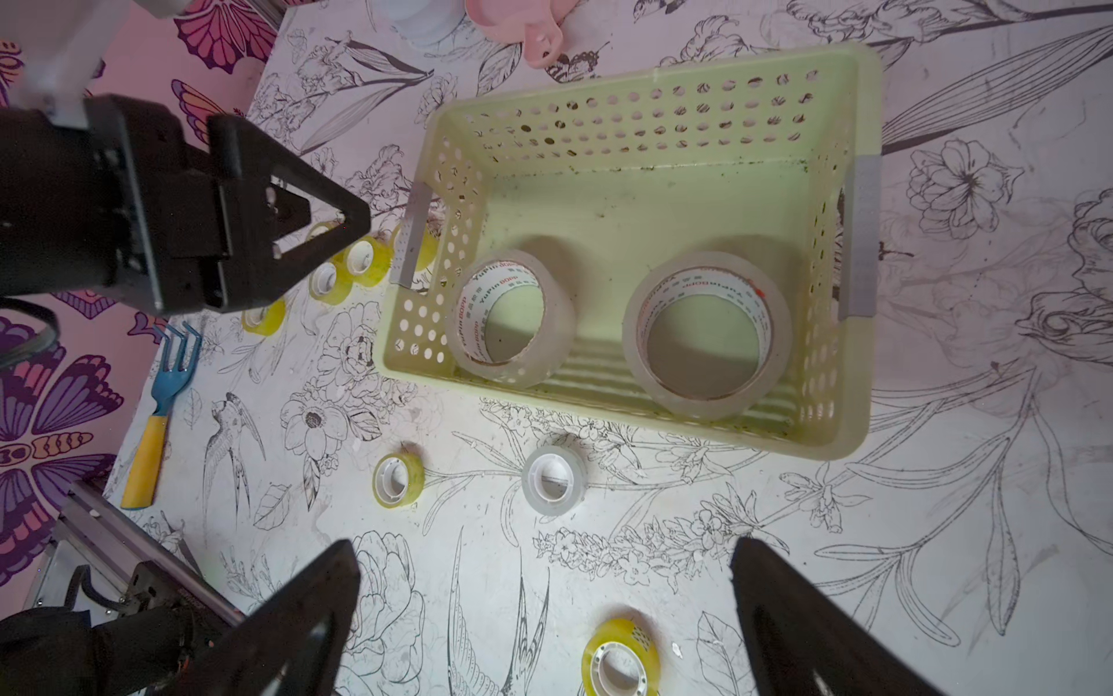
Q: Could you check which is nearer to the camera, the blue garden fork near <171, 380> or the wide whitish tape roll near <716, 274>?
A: The wide whitish tape roll, it seems.
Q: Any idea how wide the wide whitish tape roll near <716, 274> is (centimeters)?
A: That'd be about 9.8 centimeters.
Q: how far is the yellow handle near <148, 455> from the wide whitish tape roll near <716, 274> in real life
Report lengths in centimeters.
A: Estimated: 65.4 centimeters.
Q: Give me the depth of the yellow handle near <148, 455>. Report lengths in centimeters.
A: It's 47.4 centimeters away.
